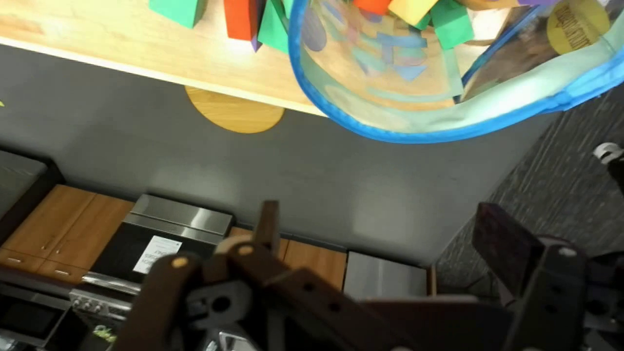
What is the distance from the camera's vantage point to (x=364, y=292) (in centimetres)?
259.0

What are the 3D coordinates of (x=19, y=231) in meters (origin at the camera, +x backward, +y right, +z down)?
(-2.464, -2.014, 0.383)

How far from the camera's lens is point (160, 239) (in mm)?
2547

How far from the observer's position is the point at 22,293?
2.25 metres

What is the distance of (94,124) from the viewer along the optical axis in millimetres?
2303

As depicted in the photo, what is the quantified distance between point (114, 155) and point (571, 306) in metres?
2.82

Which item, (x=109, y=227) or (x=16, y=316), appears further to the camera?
(x=109, y=227)

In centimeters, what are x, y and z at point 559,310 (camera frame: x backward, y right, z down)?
(-8.3, 5.7, 3.1)

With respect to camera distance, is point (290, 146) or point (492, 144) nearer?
point (492, 144)

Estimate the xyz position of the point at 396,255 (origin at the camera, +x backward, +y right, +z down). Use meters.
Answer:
(-2.738, 0.644, 0.612)

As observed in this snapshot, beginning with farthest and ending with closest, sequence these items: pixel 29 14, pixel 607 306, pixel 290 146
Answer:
1. pixel 290 146
2. pixel 29 14
3. pixel 607 306

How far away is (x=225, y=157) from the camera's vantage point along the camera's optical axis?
2298 mm

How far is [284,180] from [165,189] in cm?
100.2

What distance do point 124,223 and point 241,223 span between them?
2.744 ft

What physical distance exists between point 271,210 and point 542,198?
2268 mm

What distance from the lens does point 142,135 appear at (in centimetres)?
230.2

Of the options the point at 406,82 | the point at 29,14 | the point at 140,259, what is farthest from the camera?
the point at 140,259

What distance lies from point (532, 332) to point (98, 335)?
2966mm

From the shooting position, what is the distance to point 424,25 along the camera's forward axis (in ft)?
1.51

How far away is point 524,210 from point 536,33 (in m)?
1.97

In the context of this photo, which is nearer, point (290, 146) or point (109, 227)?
point (290, 146)

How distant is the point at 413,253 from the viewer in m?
2.67

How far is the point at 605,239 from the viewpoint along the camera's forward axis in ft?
6.98
